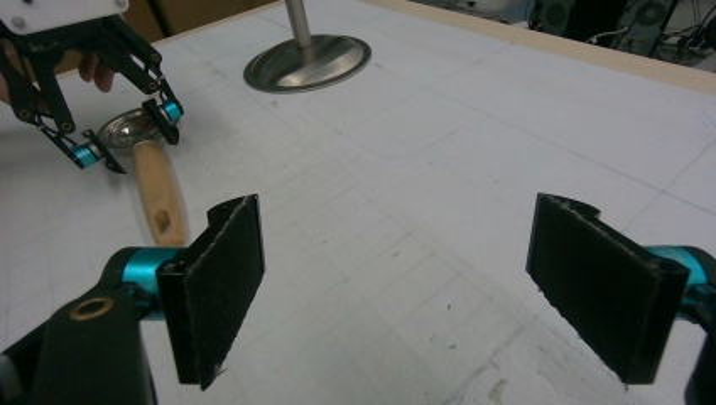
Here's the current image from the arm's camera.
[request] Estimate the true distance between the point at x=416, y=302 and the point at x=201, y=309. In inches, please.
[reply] The segment joining the point at x=416, y=302 and the point at x=201, y=309 has a length of 5.3 in.
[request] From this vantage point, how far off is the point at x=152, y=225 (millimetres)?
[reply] In this image, the depth of the point at x=152, y=225 is roughly 238 mm.
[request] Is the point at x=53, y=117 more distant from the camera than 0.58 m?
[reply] no
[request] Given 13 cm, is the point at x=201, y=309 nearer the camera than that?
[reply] yes
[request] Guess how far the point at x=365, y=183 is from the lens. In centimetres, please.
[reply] The estimated depth of the point at x=365, y=183 from the camera is 25.9 cm.
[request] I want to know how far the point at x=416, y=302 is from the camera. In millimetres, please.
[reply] In camera coordinates, the point at x=416, y=302 has a depth of 187 mm.
